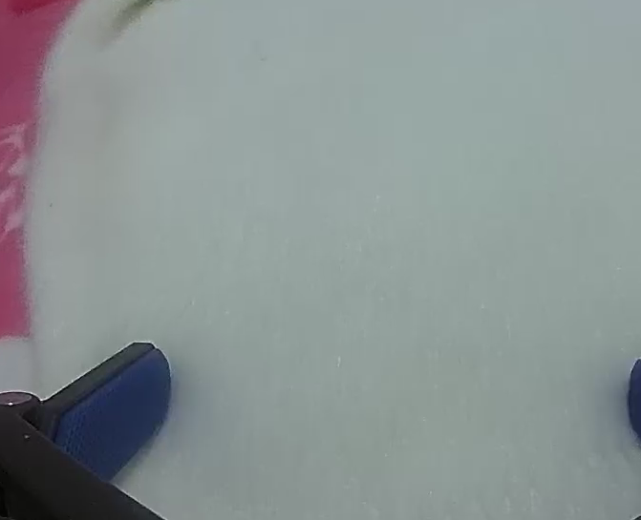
Work out how far the cream sweater at (443,177) is from the camera's viewpoint.
A) 192 mm
B) 361 mm
A) 192 mm
Next, the distance between the cream sweater at (443,177) and point (315,481).
A) 180 mm
B) 51 mm
C) 96 mm
C) 96 mm
When you look at this photo, can you tell me which of the two, point (564,344) or point (174,1), is positioned farther away from the camera that took it?
A) point (174,1)
B) point (564,344)
A) point (174,1)
Which has the larger depth value, point (248,33) or point (160,111)?
A) point (160,111)
B) point (248,33)
B) point (248,33)
What distance is point (577,337) from the camera at?
A) 592 mm
B) 295 mm
C) 147 mm
C) 147 mm
what depth is point (145,138) at
A) 216 mm
B) 405 mm
C) 760 mm
D) 115 mm
A) 216 mm
Work out how far point (315,481) is from the camera's viewpoint.
A) 216 mm
B) 128 mm
B) 128 mm
